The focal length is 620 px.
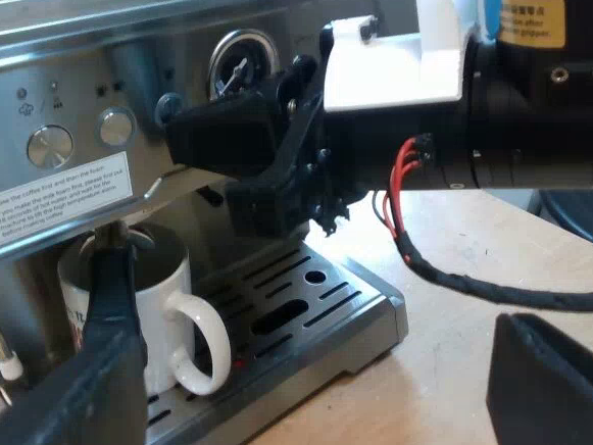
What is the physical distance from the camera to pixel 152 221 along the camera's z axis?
45.3cm

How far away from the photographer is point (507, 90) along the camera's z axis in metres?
0.209

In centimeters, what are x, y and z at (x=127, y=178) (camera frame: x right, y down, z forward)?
(-8.0, -2.1, 29.2)

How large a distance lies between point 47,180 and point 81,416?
0.198 m

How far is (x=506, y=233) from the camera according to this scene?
0.704m

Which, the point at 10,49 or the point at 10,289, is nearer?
the point at 10,49

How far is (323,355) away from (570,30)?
33.3cm

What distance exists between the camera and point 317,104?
8.96 inches

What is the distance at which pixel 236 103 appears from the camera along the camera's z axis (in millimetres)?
250

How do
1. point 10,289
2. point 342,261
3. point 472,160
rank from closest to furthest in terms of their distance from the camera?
point 472,160 < point 10,289 < point 342,261

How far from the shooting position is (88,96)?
26.2 cm

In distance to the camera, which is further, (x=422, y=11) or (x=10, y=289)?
(x=10, y=289)

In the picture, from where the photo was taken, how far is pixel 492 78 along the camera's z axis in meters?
0.211

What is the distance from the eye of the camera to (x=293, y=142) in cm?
21.4

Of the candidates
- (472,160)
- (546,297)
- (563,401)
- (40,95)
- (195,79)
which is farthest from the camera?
(195,79)

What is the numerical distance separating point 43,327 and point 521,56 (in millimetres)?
350

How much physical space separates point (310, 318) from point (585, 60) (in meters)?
0.336

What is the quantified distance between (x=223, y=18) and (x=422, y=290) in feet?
1.290

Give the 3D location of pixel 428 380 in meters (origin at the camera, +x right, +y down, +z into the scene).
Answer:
(0.110, 0.132, 0.519)

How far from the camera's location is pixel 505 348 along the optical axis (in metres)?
0.112

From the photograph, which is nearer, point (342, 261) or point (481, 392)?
point (481, 392)

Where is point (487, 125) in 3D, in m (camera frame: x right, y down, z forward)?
(0.066, -0.034, 0.215)

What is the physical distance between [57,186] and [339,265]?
0.318 m
